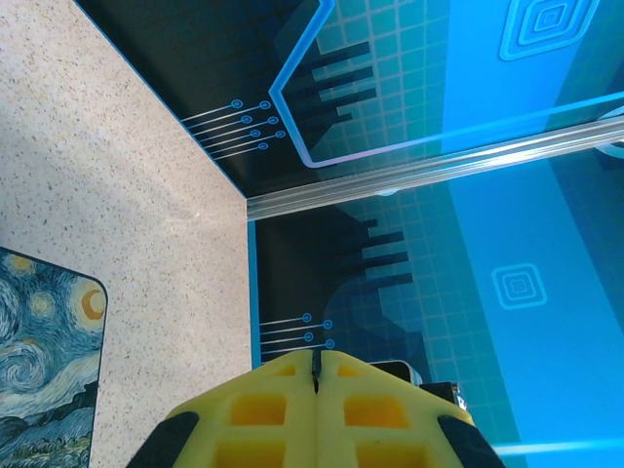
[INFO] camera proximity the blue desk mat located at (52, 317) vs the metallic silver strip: The blue desk mat
